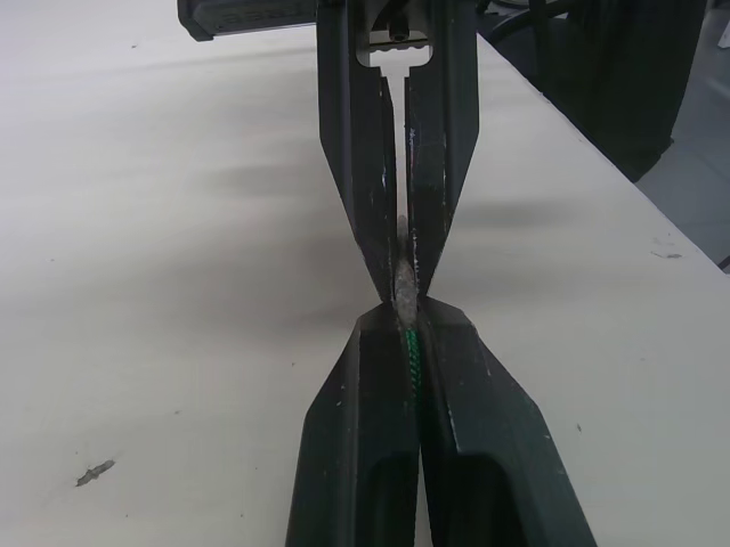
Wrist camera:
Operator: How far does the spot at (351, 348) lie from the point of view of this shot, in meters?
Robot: approximately 0.075m
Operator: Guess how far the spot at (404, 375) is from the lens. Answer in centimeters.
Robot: approximately 6.8cm
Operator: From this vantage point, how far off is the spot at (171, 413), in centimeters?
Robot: approximately 10.8cm
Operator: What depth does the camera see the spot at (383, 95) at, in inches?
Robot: approximately 3.7in
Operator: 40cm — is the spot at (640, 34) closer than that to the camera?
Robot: nope
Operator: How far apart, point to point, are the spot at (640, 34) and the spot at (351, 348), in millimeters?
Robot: approximately 997mm
